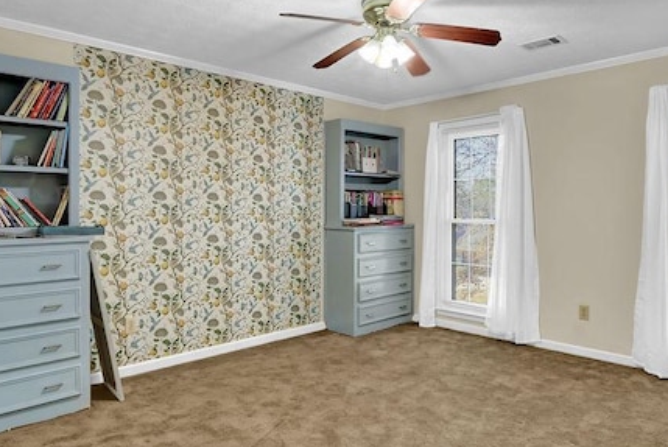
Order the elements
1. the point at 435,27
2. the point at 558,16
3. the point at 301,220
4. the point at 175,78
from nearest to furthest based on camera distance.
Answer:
the point at 435,27 < the point at 558,16 < the point at 175,78 < the point at 301,220

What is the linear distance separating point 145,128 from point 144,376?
5.96 feet

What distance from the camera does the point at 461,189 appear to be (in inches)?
196

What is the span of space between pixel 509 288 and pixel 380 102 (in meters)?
2.40

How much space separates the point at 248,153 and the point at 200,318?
144 centimetres

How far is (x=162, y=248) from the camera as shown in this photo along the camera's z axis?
13.2 ft

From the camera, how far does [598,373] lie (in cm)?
352

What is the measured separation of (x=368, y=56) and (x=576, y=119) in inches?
83.9

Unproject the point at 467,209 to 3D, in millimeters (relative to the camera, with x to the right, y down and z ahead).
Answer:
(1343, -142, 4906)

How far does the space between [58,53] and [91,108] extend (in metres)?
0.39

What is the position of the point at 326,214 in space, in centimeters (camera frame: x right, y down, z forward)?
(-6, -10, 506)

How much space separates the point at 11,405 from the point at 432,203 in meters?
3.59

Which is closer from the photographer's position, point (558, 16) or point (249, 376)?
point (558, 16)

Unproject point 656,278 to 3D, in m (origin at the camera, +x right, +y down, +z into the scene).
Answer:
(2.30, 0.39, 3.37)

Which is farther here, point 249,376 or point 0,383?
point 249,376

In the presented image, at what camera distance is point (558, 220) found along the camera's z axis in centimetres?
408

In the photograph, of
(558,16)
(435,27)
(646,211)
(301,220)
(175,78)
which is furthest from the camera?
(301,220)

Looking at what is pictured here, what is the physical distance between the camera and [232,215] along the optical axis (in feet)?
14.4

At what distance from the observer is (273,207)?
4666 millimetres

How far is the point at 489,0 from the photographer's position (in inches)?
106

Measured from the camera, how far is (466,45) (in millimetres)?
3416

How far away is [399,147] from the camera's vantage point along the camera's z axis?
5.39m

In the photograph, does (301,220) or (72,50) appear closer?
(72,50)
